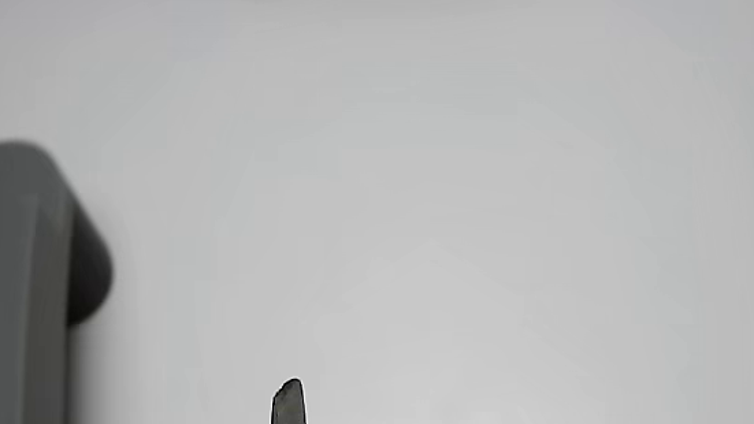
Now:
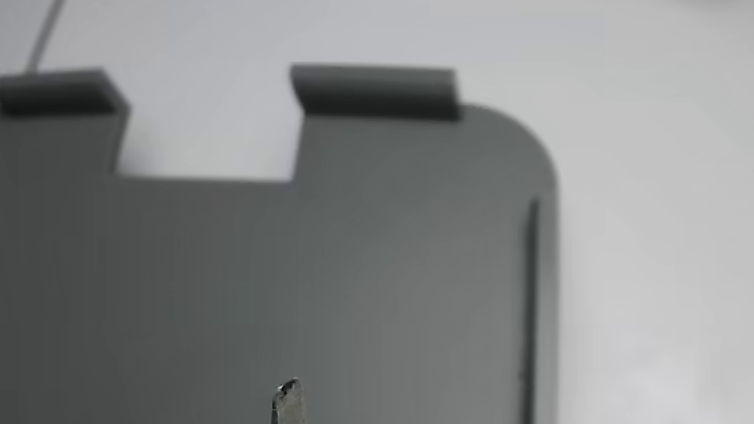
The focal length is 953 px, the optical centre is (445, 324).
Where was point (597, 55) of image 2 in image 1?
[143, 96]
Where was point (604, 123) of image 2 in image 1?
[147, 156]
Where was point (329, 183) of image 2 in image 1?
out of view
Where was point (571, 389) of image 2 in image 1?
[127, 412]
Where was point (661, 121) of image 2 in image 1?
[201, 138]
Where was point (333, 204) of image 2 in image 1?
out of view
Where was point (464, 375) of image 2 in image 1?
out of view
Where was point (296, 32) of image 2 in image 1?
out of view
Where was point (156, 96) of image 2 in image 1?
out of view
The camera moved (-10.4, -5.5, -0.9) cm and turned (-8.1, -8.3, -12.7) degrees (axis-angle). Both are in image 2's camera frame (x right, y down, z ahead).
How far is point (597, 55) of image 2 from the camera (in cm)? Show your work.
In image 1: (143, 96)
Lens distortion: too large to triangulate
Depth ~ 36.2 cm
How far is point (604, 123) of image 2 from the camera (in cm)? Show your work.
In image 1: (147, 156)
Lens distortion: too large to triangulate
Depth ~ 35.2 cm
